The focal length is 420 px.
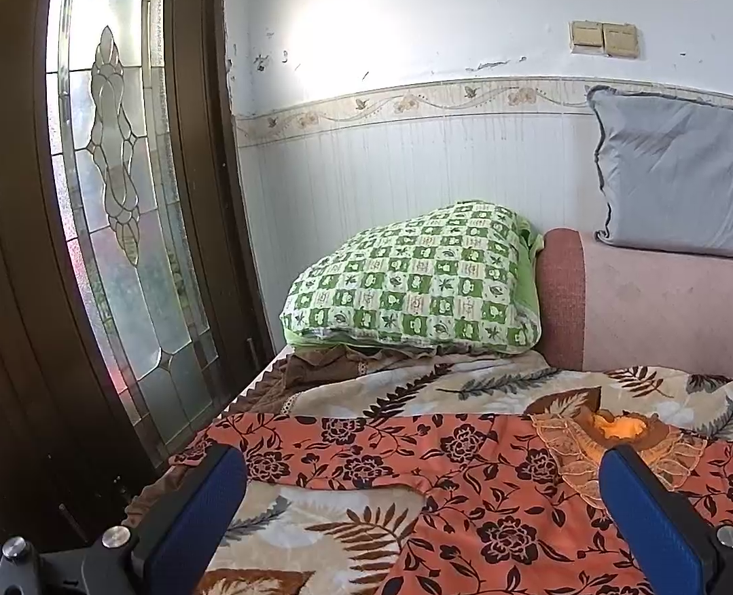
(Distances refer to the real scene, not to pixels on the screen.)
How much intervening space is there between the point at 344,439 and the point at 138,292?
0.655 metres

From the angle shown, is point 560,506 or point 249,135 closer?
point 560,506

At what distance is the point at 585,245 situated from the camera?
32.73 inches

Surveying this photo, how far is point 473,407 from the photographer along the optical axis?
25.44 inches

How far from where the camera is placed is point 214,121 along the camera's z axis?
1.096m

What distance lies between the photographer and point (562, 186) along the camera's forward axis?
0.930m

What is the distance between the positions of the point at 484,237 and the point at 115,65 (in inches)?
38.21

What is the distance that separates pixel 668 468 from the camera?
0.431 metres

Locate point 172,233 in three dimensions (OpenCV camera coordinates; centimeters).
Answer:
(-51.5, -17.3, 101.3)

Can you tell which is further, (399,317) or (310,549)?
(399,317)

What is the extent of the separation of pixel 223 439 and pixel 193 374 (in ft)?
1.771

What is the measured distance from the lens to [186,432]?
105.1 centimetres

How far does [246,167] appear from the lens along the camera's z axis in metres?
1.223

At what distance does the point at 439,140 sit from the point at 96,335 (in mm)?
962

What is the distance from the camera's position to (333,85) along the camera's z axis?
1081 mm

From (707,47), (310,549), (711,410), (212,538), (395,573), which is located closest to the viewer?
(212,538)

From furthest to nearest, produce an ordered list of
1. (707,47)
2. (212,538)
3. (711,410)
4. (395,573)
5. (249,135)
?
(249,135)
(707,47)
(711,410)
(395,573)
(212,538)

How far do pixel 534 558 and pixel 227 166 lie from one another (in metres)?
1.200

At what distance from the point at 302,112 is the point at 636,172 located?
91.4 centimetres

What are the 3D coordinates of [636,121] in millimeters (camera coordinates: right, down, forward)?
(576, -406, 716)

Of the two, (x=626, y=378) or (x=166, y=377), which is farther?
(x=166, y=377)

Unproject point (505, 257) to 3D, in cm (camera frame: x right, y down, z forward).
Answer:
(27.4, -8.2, 79.2)

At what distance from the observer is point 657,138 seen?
2.299ft
